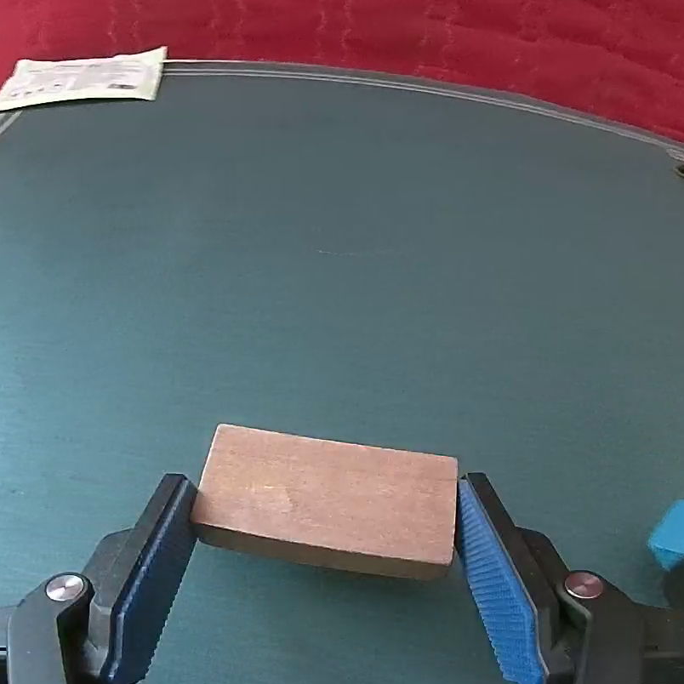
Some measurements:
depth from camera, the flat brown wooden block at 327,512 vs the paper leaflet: closer
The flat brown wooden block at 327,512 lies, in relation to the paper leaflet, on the right side of it in the image.
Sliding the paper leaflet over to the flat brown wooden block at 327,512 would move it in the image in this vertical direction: down.
